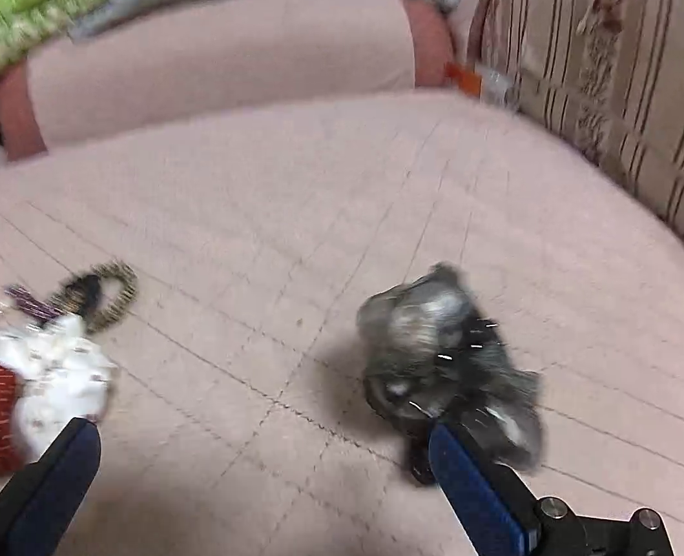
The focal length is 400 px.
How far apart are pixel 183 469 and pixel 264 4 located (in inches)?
24.78

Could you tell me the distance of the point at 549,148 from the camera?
0.49m

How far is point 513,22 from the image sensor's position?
51.7cm

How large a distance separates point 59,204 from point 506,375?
428 mm

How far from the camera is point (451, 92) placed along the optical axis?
63.0 centimetres

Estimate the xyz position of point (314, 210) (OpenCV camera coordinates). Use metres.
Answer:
(-0.022, -0.057, 0.330)

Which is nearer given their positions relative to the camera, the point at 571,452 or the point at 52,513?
the point at 52,513

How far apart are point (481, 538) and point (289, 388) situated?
0.14 metres

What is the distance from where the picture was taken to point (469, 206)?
1.140 feet

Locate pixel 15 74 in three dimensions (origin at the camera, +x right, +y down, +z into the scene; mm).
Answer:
(-494, -348, 411)

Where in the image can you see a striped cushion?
[646,87]

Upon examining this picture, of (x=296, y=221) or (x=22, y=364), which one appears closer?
(x=22, y=364)

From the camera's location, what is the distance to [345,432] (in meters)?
0.18

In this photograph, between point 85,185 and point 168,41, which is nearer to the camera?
point 85,185

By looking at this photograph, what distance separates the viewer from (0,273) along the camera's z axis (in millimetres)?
256

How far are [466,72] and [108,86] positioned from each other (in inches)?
22.48

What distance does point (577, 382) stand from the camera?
8.39 inches

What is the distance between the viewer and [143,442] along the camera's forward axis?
16.9 cm
